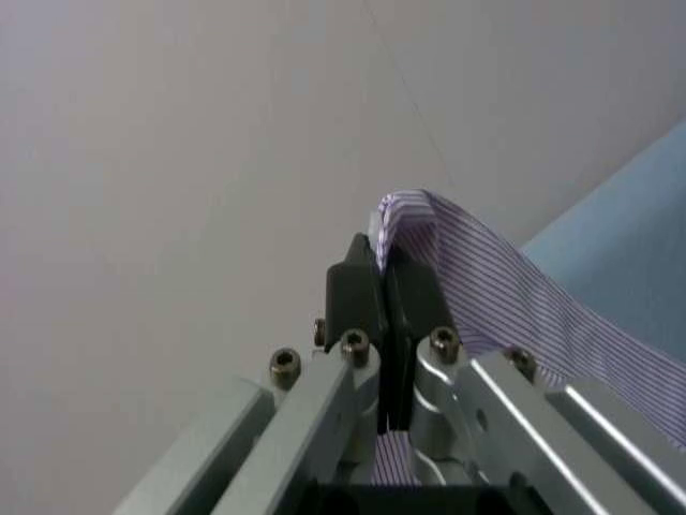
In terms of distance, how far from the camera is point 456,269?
16.3 centimetres

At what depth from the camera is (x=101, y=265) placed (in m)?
0.548

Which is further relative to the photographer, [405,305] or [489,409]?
[405,305]

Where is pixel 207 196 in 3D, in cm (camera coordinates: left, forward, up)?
(20.0, 52.5, 7.2)

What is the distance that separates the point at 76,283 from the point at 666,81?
0.918m

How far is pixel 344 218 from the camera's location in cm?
51.9

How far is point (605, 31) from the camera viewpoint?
0.490m

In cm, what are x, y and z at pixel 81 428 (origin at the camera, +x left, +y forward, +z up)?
(43.1, 57.8, -21.1)

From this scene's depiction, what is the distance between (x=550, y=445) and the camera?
0.061m

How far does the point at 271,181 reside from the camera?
0.517 metres

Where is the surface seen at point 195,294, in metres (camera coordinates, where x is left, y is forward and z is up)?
(0.224, 0.541, -0.040)

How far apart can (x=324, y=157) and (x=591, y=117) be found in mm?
400

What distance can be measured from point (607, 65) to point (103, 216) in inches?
30.48

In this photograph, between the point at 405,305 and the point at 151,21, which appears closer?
the point at 405,305

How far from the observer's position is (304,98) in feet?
1.649

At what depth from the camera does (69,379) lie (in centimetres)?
57.1

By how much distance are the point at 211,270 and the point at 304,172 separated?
0.184 meters

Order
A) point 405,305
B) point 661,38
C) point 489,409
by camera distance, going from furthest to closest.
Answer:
point 661,38
point 405,305
point 489,409

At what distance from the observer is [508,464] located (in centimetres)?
7.1

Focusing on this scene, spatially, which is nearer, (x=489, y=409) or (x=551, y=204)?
(x=489, y=409)

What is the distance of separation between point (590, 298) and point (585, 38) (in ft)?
0.923

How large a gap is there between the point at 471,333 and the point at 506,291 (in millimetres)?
24

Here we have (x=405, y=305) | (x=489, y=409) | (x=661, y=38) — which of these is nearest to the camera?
(x=489, y=409)
